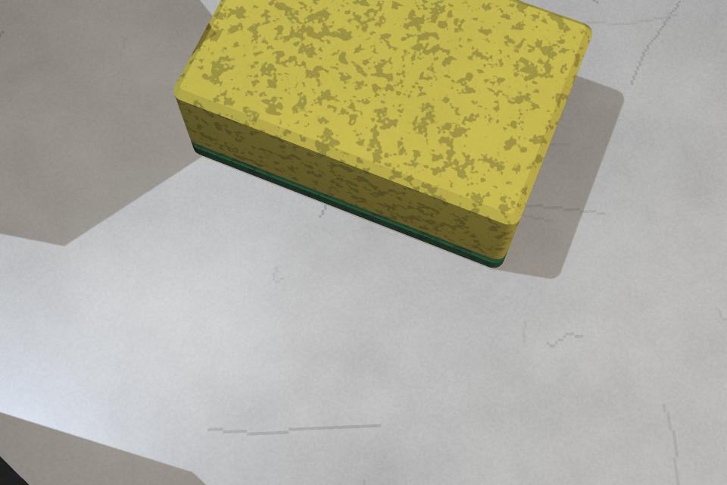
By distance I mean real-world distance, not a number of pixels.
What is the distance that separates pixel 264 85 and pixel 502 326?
88 millimetres

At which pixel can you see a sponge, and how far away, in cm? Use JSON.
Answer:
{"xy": [388, 107], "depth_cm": 25.7}

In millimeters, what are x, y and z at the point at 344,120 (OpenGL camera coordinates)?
(-5, 30, -256)

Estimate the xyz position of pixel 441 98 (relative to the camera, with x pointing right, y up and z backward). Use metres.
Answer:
(0.019, 0.035, -0.258)

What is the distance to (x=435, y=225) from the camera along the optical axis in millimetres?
267

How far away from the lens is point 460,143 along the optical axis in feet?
0.832

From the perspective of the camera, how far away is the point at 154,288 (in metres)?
0.278

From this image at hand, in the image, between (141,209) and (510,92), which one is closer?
(510,92)

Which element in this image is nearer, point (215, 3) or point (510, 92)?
point (510, 92)

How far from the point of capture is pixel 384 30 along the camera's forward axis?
264 millimetres

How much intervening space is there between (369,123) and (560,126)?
2.62 inches

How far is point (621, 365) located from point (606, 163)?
0.057m

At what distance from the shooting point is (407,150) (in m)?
0.253

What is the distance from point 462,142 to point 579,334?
0.202ft

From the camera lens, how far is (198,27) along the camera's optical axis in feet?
1.000

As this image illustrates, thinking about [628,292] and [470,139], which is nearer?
[470,139]

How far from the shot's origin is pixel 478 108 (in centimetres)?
25.7

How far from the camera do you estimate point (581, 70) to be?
30.0 cm
